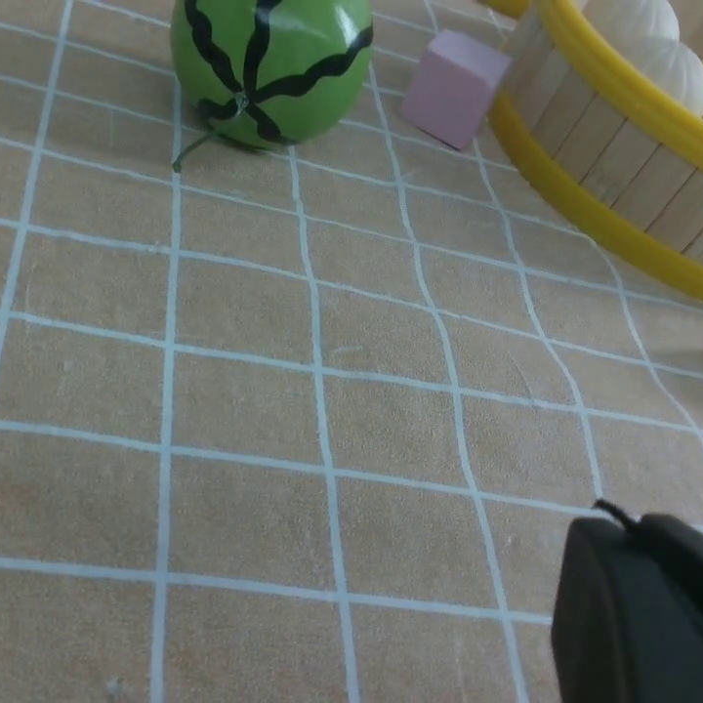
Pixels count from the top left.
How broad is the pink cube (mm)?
around 37 mm
